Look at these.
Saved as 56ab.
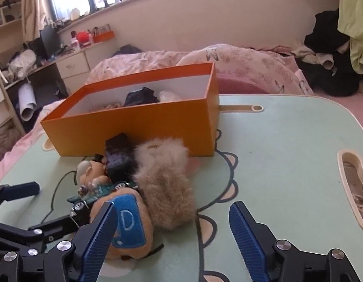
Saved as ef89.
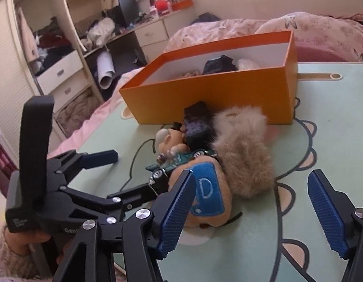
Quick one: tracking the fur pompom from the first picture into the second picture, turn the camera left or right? Right.
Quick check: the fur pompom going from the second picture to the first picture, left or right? Left.
